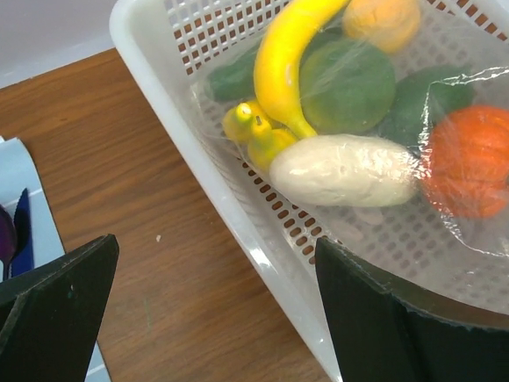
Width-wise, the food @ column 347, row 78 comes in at 0.068 m.
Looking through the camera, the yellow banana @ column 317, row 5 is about 0.263 m away.
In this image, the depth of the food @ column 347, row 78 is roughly 0.249 m.
